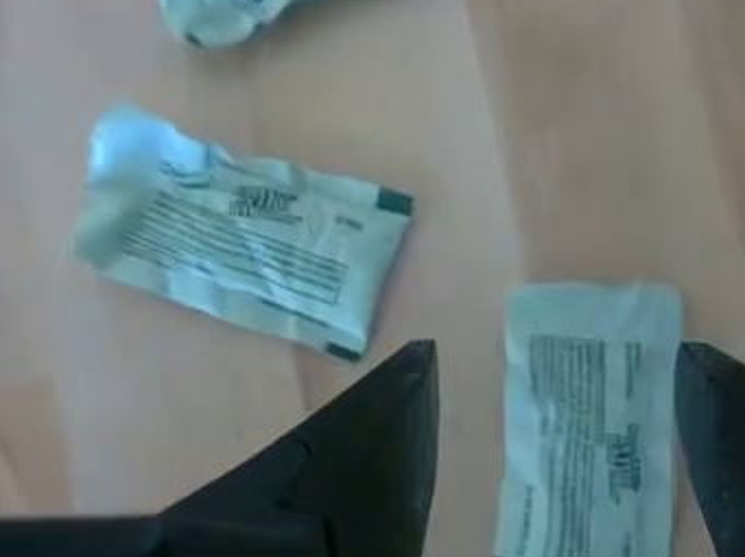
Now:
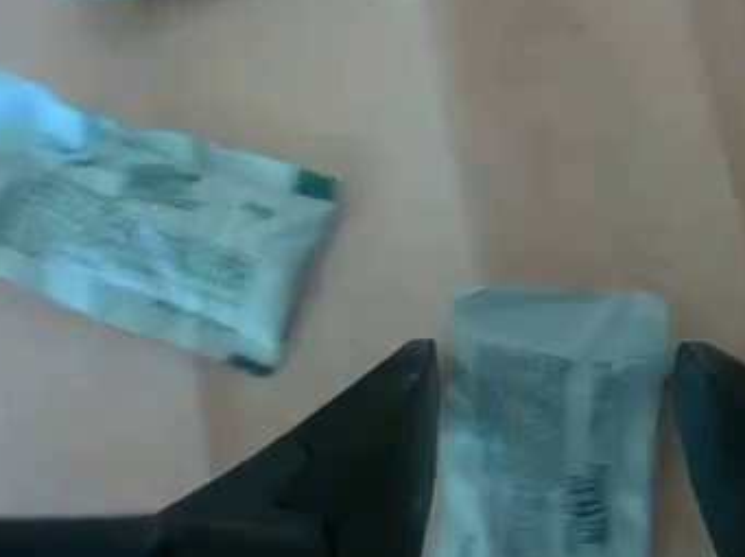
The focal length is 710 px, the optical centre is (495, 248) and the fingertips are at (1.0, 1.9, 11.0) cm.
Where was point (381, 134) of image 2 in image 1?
[446, 158]
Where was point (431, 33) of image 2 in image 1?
[484, 75]
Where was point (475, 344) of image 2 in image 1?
[526, 330]
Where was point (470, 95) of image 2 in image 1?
[518, 125]
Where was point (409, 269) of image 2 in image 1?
[472, 270]
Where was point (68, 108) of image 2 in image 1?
[190, 140]
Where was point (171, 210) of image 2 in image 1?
[274, 224]
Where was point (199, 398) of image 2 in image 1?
[299, 382]
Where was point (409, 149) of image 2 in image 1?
[470, 170]
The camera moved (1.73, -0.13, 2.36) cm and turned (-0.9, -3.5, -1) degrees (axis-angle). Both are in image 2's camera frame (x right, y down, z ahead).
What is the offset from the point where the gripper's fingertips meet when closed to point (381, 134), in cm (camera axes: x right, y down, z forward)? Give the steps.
Same point in image 1: (446, 158)
Lens distortion: small
With the camera's turn undone = (446, 158) rotated by (0.9, 3.5, 1) degrees = (491, 146)
Shift in x = 491 − 381 = 110 px
Pixels from centre = 491 − 495 = -4 px
Depth = (focal length × move right − pixels from centre × move ahead) ÷ shift = (710 × 1.73 − (-4) × 2.36) ÷ 110 = (1228.3 − (-9.44)) ÷ 110 = 1237.74 ÷ 110 = 11.3 cm
Right of the camera = (x − centre x) × depth ÷ focal length = (381 − 495) × 11.3 ÷ 710 = -1.8 cm
Down from the camera = (y − centre y) × depth ÷ focal length = (134 − 248) × 11.3 ÷ 710 = -1.8 cm
Offset = (right, down, depth) − fingertips = (-1.8, -1.8, 11.3) − (1.0, 1.9, 11.0) = (-2.8, -3.7, 0.3) cm
Would closing now pinch that exact spot? no
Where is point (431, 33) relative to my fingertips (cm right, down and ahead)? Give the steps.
Same point in image 1: (484, 75)
Lens distortion: small
With the camera's turn undone = (484, 75) rotated by (0.9, 3.5, 1) degrees = (531, 63)
Shift in x = 531 − 431 = 100 px
Pixels from centre = 531 − 495 = 36 px
Depth = (focal length × move right − pixels from centre × move ahead) ÷ shift = (710 × 1.73 − 36 × 2.36) ÷ 100 = (1228.3 − 84.96) ÷ 100 = 1143.34 ÷ 100 = 11.4 cm
Right of the camera = (x − centre x) × depth ÷ focal length = (431 − 495) × 11.4 ÷ 710 = -1.0 cm
Down from the camera = (y − centre y) × depth ÷ focal length = (33 − 248) × 11.4 ÷ 710 = -3.5 cm
Offset = (right, down, depth) − fingertips = (-1.0, -3.5, 11.4) − (1.0, 1.9, 11.0) = (-2.0, -5.4, 0.4) cm
Would closing now pinch that exact spot? no
